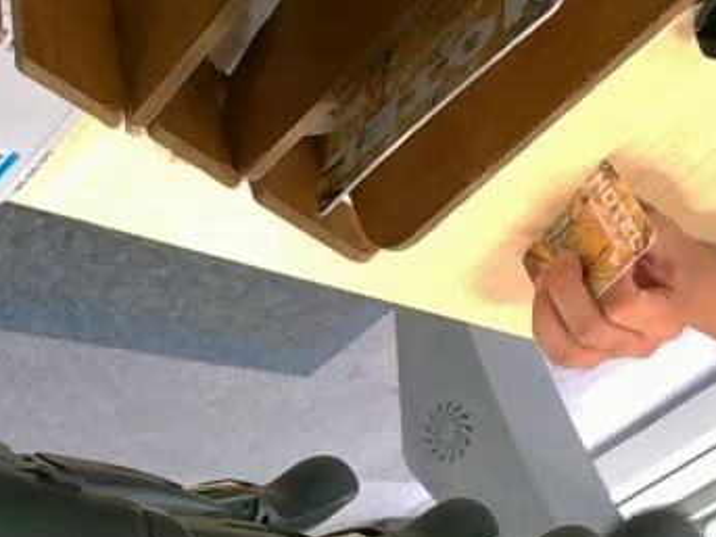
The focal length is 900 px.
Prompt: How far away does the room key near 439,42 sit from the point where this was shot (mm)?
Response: 139

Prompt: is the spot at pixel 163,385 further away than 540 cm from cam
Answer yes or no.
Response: no

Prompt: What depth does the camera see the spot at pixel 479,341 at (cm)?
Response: 133.8

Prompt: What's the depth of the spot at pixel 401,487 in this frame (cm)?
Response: 316.5

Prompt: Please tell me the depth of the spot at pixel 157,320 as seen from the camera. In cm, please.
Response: 192.2

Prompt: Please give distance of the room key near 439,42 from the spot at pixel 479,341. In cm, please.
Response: 121.9

